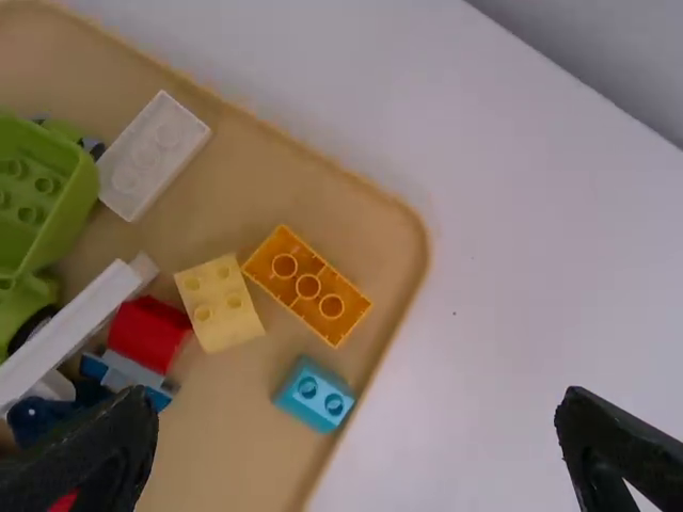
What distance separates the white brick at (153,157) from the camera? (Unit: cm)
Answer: 21.8 centimeters.
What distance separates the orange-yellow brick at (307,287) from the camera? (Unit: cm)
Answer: 22.0 centimeters.
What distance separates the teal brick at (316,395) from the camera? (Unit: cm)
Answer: 21.0 centimeters.
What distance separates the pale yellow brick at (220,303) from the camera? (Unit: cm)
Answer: 21.3 centimeters.
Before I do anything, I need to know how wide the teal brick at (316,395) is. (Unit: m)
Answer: 0.037 meters.
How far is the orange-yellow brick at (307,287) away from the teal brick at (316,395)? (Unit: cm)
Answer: 5.5 centimeters.
